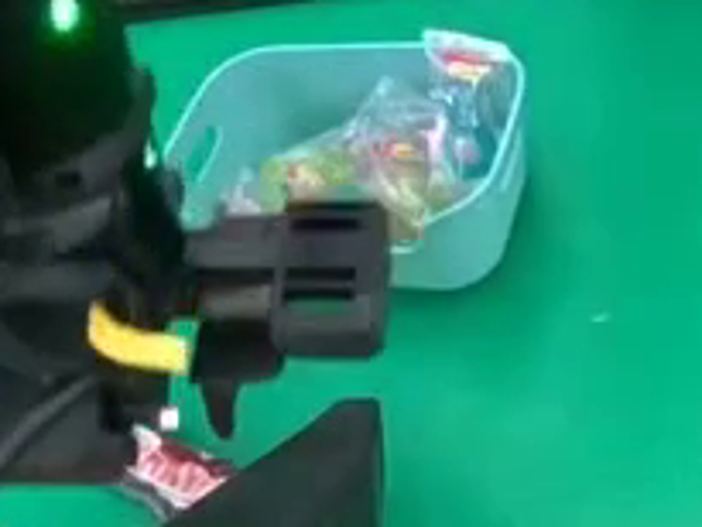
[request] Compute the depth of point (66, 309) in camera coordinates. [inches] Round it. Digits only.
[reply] 11
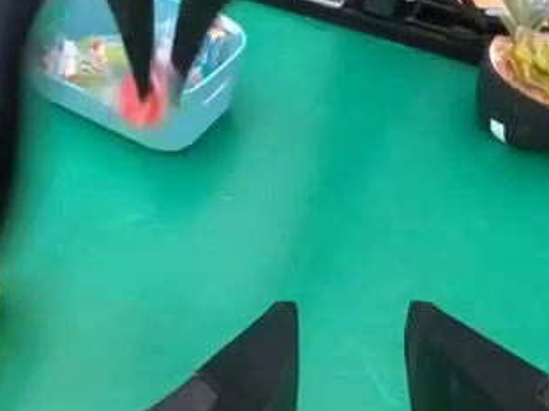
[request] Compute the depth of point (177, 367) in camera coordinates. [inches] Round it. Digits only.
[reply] 12
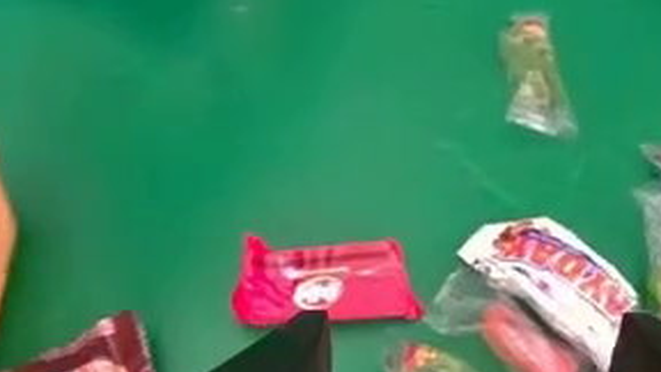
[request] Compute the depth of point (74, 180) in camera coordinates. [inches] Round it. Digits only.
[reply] 13
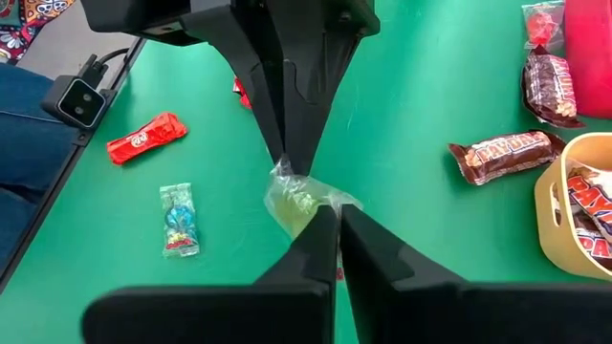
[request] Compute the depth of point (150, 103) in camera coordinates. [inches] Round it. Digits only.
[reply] 15
